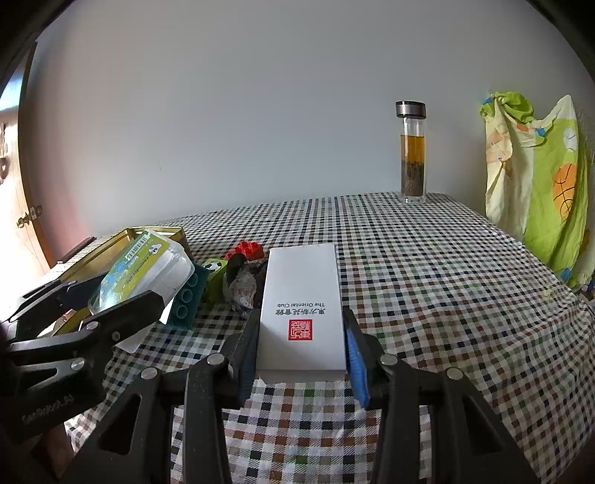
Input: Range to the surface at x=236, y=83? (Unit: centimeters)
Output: About 38.1 centimeters from the camera.
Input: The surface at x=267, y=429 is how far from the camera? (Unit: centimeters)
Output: 11.1 centimeters or so.
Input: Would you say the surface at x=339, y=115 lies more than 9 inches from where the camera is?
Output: yes
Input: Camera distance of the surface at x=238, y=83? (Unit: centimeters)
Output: 38.1 centimeters or so.
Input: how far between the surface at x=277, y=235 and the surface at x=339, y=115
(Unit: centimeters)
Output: That's roughly 29.9 centimeters.
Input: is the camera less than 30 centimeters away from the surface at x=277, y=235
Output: no
